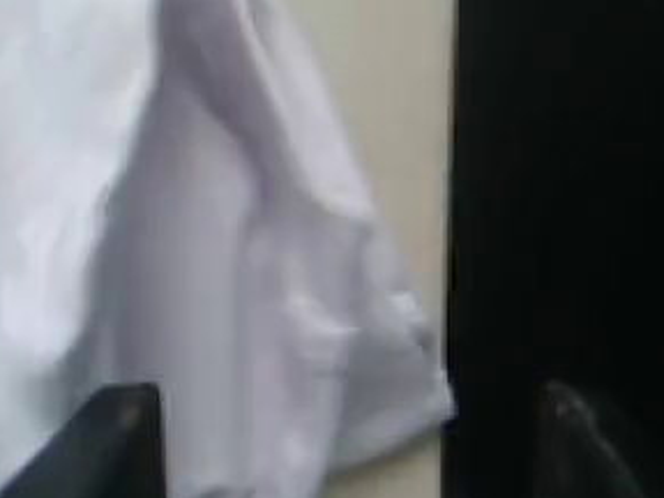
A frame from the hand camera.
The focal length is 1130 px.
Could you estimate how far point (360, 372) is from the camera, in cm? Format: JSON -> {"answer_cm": 20.1}
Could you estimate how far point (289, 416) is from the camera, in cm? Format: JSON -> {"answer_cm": 18.9}
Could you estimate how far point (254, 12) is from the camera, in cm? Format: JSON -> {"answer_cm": 17.9}
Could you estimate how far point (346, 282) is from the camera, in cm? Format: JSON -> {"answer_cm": 18.8}
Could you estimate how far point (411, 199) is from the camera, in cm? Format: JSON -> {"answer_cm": 20.2}
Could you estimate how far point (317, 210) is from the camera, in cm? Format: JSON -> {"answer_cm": 18.4}
